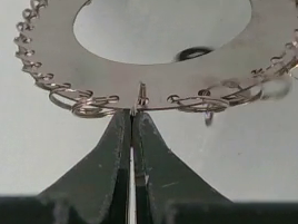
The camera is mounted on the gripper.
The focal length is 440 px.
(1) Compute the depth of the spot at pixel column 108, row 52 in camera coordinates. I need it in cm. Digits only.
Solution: 28.7
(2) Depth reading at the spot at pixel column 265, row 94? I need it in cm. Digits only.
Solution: 26.2
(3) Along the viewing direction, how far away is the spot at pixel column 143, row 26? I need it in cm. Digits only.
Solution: 27.7
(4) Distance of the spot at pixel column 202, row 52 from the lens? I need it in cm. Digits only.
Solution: 26.9
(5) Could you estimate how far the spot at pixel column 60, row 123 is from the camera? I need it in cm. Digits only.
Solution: 30.3
